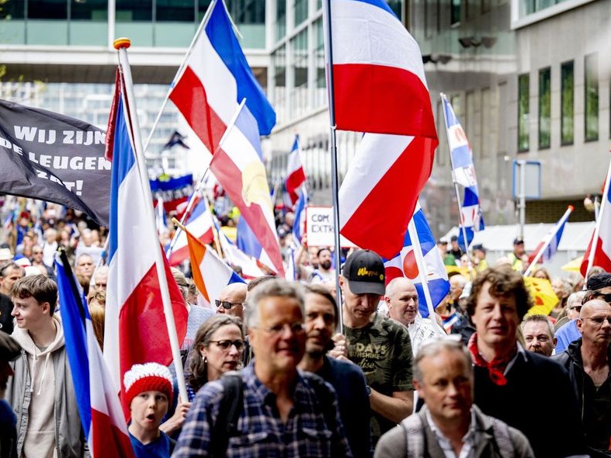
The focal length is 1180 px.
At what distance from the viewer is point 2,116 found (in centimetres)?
938

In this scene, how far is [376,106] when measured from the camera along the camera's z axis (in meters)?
7.78

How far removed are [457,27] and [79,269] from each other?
27.7 metres

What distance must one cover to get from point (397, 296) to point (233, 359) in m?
1.92

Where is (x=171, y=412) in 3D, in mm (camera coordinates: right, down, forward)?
(-695, 950, 6096)

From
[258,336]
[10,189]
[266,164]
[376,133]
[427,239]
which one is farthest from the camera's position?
[266,164]

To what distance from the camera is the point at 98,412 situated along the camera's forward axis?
562cm

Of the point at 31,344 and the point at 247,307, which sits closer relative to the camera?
the point at 247,307

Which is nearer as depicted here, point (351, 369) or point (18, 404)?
point (351, 369)

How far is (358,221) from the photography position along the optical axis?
7.84 meters

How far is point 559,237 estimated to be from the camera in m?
17.5

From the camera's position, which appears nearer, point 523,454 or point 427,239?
point 523,454

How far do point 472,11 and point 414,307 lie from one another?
30.6m

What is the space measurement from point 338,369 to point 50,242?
17.5 metres

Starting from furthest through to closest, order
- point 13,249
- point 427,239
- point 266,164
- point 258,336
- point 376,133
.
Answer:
1. point 266,164
2. point 13,249
3. point 427,239
4. point 376,133
5. point 258,336

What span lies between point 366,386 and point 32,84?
57.5m

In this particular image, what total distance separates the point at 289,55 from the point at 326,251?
1633 inches

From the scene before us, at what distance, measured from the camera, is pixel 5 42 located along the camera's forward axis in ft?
173

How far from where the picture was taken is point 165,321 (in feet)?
21.1

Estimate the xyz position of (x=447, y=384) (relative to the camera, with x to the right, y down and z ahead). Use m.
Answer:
(0.48, 0.53, 3.98)

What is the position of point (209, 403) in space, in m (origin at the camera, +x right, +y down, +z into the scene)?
(-0.32, 0.58, 3.90)

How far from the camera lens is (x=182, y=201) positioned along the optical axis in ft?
54.8

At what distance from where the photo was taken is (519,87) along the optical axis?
109 feet
